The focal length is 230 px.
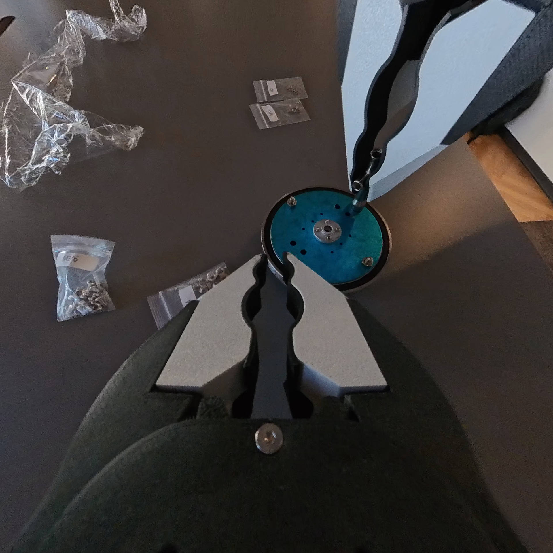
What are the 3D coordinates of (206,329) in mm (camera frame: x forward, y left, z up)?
(82, 25, -19)

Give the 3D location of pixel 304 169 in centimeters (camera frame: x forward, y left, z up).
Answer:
(23.2, -2.8, 10.7)

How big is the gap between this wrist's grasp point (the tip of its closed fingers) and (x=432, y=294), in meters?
0.126

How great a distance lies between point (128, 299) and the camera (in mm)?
172

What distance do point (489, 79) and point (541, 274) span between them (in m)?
0.187

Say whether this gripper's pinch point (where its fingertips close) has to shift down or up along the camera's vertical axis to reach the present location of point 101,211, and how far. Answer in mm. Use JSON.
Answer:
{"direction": "up", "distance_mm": 43}

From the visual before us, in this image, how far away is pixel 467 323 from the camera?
6.64 inches

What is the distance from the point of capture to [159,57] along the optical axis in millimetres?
313

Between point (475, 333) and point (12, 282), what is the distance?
34.5cm

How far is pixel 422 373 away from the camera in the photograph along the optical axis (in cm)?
6.7

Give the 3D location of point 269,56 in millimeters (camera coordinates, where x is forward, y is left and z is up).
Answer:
(320, 10, 304)

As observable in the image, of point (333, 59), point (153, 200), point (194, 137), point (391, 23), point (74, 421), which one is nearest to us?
point (391, 23)

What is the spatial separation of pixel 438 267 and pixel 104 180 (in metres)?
0.309

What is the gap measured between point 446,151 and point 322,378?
29.5 cm

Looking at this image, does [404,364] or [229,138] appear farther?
[229,138]

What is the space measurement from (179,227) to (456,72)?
19.2 cm

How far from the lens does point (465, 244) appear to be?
0.198 m

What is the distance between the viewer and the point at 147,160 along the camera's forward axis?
0.233m

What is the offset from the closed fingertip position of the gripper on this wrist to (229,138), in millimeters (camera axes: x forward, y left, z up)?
(96, 49, 133)

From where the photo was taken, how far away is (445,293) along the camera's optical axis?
17.8 centimetres

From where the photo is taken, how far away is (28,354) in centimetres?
15.5

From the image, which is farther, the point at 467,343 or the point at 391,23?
the point at 467,343

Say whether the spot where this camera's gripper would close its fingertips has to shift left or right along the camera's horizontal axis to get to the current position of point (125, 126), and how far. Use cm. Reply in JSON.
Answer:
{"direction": "left", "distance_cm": 14.7}

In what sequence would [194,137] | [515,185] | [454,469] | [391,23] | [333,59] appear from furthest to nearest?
[515,185], [333,59], [194,137], [391,23], [454,469]

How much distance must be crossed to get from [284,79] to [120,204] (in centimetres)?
25.6

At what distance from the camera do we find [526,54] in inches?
2.81

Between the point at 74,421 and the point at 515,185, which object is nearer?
the point at 74,421
